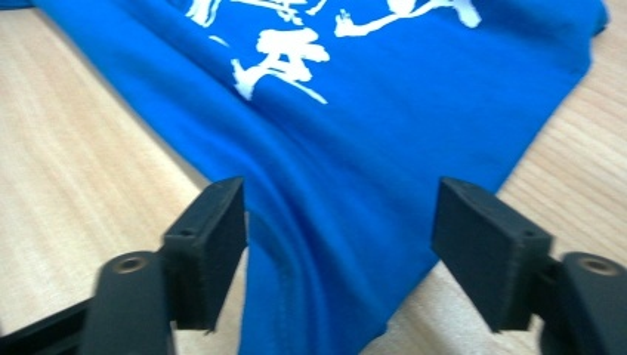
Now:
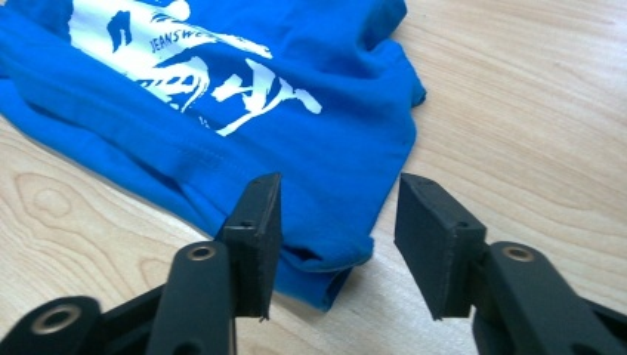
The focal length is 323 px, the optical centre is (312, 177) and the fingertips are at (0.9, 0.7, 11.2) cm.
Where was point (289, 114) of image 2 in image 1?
[436, 25]
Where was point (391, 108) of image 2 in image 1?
[569, 29]
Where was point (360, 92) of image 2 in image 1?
[536, 6]
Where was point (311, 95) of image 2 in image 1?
[472, 4]
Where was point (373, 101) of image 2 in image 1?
[549, 18]
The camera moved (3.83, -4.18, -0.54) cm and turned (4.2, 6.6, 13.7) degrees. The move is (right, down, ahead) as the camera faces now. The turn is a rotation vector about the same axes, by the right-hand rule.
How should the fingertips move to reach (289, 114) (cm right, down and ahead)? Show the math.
Match in image 1: (436, 25)
Lens distortion: small
Corrected for the turn = (436, 25) rotated by (-4.2, -6.6, -13.7) degrees = (358, 38)
Parallax in y = 38 - 114 = -76 px
Pixels from centre = 38 - 177 = -139 px
Depth = (focal length * move down - pixels from centre * move ahead) / parallax = (323 * (-4.18) - (-139) * (-0.54)) / (-76) = (-1350.14 - 75.06) / (-76) = -1425.2 / (-76) = 18.8 cm
Right of the camera = (x - centre x) * depth / focal length = (289 - 312) * 18.8 / 323 = -1.3 cm
Down from the camera = (y - centre y) * depth / focal length = (114 - 177) * 18.8 / 323 = -3.7 cm
Offset = (right, down, depth) - fingertips = (-1.3, -3.7, 18.8) - (0.9, 0.7, 11.2) = (-2.2, -4.4, 7.6) cm
If I closed now, would that point be between the fingertips? no
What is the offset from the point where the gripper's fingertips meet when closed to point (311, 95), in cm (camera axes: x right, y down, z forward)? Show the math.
Match in image 1: (472, 4)
Lens distortion: small
Corrected for the turn = (472, 4) rotated by (-4.2, -6.6, -13.7) degrees = (385, 14)
Parallax in y = 14 - 95 = -81 px
Pixels from centre = 14 - 177 = -163 px
Depth = (focal length * move down - pixels from centre * move ahead) / parallax = (323 * (-4.18) - (-163) * (-0.54)) / (-81) = (-1350.14 - 88.02) / (-81) = -1438.16 / (-81) = 17.8 cm
Right of the camera = (x - centre x) * depth / focal length = (311 - 312) * 17.8 / 323 = -0.1 cm
Down from the camera = (y - centre y) * depth / focal length = (95 - 177) * 17.8 / 323 = -4.5 cm
Offset = (right, down, depth) - fingertips = (-0.1, -4.5, 17.8) - (0.9, 0.7, 11.2) = (-1.0, -5.2, 6.6) cm
If I closed now, would that point be between the fingertips? no
